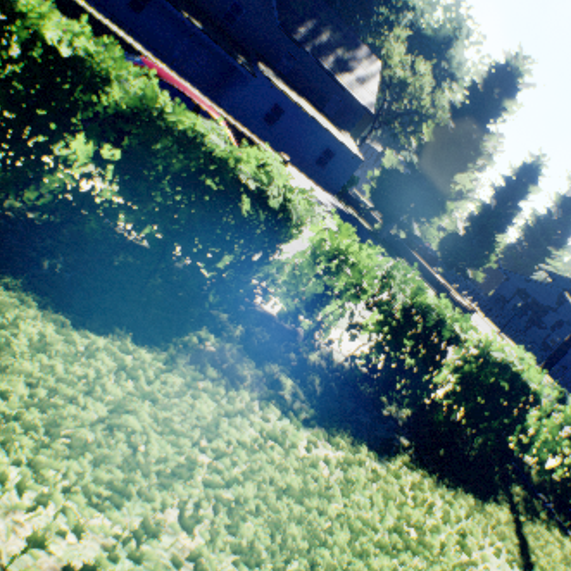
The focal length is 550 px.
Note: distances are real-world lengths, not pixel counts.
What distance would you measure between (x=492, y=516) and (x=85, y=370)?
5974 mm

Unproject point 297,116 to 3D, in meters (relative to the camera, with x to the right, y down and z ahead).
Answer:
(1.02, -11.79, 37.89)

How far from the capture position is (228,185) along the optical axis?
236 inches

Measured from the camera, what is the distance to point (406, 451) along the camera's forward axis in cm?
721

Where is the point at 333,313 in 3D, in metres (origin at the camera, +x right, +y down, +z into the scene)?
(0.80, 0.41, 8.61)

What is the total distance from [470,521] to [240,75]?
120 feet

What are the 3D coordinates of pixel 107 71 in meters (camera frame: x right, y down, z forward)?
(-1.61, -2.00, 5.28)

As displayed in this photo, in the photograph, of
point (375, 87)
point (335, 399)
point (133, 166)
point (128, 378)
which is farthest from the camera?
point (375, 87)

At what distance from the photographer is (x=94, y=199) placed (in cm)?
575

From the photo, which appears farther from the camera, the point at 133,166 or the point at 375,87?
the point at 375,87

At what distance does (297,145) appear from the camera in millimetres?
38950

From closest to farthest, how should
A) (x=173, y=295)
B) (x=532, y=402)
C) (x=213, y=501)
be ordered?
(x=213, y=501) < (x=173, y=295) < (x=532, y=402)

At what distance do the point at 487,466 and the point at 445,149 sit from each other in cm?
2953

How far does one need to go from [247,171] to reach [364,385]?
4.14 metres

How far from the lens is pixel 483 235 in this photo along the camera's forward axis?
53.9 meters

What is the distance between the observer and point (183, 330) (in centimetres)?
592

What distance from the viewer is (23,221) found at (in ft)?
18.6

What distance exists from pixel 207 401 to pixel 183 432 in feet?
2.00

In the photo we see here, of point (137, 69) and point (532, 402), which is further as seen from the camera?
point (532, 402)

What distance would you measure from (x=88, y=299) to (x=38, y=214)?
1.35 meters

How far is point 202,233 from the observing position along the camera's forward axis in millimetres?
6139

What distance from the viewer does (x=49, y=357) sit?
4.18 meters

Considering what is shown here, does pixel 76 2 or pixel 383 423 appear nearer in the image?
pixel 383 423
